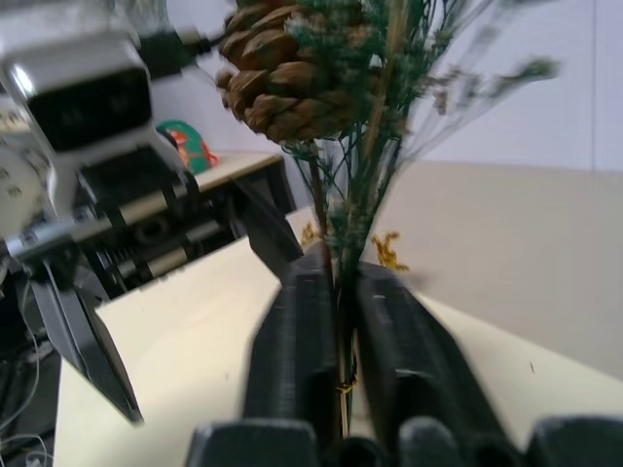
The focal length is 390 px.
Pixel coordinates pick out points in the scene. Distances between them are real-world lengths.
pixel x=186, y=169 ↔ pixel x=220, y=193 distance: 19 mm
foreground pick, pixel x=186, y=169 vs pixel x=128, y=56: Pixel x=128, y=56
distance between pixel x=383, y=83 and pixel x=128, y=56: 95 mm
pixel x=152, y=204 z distance from camera: 156 mm
lens-to-pixel x=383, y=83 distance: 82 mm
